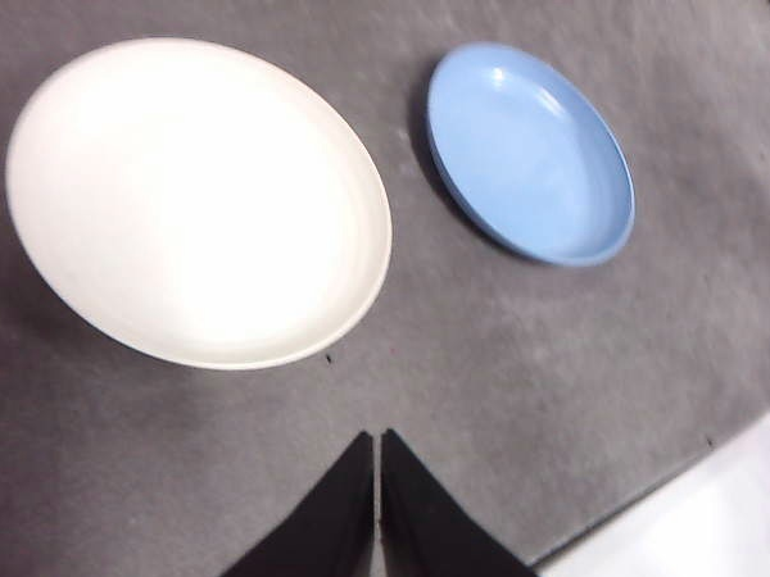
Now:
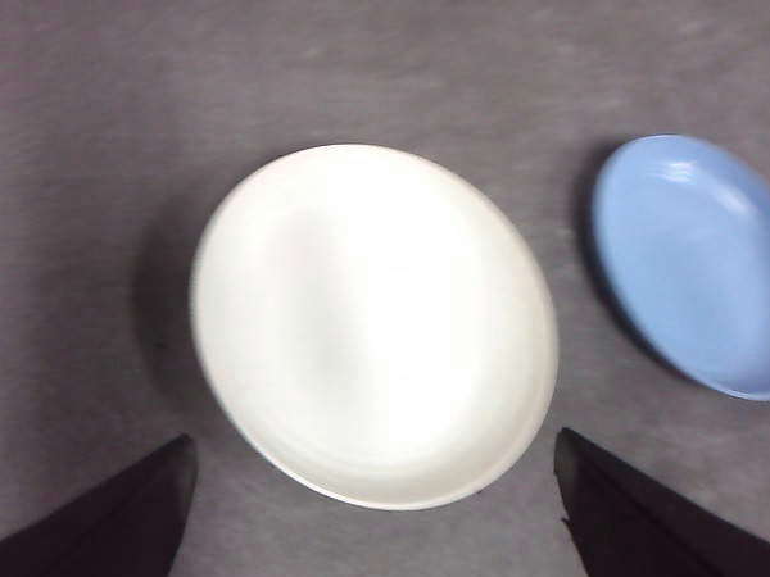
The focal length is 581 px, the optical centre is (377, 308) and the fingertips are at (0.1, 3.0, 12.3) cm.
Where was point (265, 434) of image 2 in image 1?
[90, 304]
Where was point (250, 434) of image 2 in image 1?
[73, 303]
